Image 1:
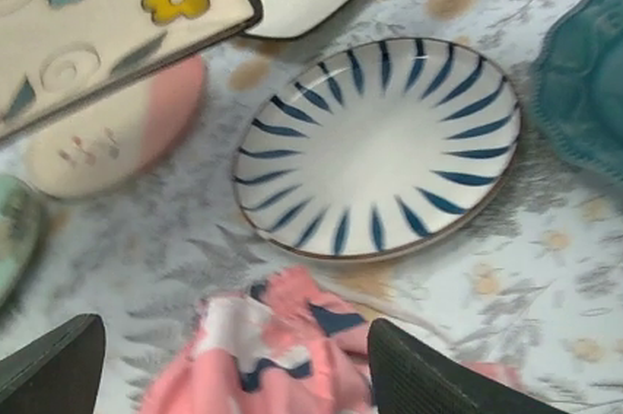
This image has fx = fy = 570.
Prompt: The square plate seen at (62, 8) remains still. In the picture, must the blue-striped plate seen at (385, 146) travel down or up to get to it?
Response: Up

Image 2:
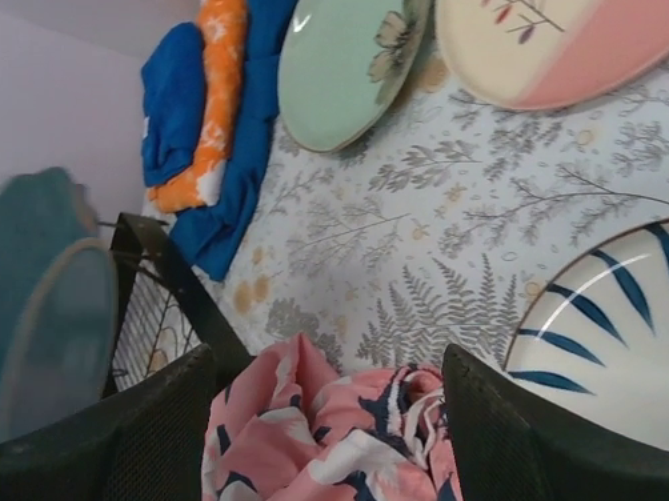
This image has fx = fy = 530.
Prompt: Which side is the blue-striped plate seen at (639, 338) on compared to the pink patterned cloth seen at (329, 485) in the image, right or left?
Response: Right

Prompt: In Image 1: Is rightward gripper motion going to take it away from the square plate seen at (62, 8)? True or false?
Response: True

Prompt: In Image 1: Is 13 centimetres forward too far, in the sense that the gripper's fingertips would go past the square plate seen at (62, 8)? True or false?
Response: False

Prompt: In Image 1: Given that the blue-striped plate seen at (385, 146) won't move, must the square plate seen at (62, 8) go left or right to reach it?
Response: Right

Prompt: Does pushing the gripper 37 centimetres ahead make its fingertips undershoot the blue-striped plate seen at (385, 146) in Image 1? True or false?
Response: False

